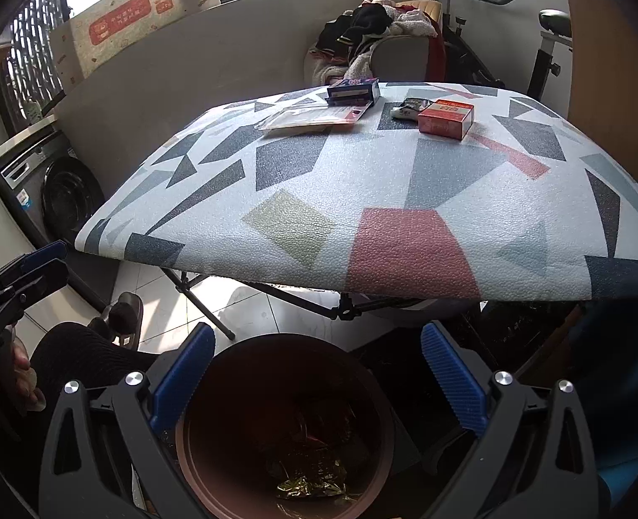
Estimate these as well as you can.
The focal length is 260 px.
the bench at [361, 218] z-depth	19 centimetres
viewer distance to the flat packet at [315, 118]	33 centimetres
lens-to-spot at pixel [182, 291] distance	52 centimetres
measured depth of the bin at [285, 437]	36 centimetres
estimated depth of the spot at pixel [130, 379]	6 centimetres
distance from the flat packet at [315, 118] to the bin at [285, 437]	51 centimetres
